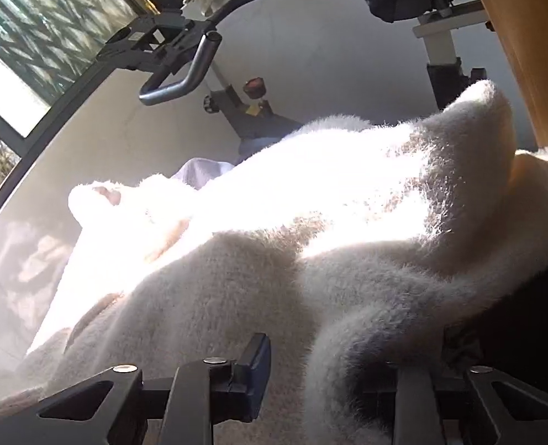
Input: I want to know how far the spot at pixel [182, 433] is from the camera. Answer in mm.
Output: About 65 mm from the camera.
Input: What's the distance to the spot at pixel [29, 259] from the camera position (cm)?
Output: About 107.3 cm.
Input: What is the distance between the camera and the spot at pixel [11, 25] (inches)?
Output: Somewhere near 42.9 in.
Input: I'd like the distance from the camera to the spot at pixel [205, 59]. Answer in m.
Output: I'd estimate 0.664 m.
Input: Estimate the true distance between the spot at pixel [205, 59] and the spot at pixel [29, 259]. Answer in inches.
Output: Straight line: 32.5 in.
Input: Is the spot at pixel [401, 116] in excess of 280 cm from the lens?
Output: no
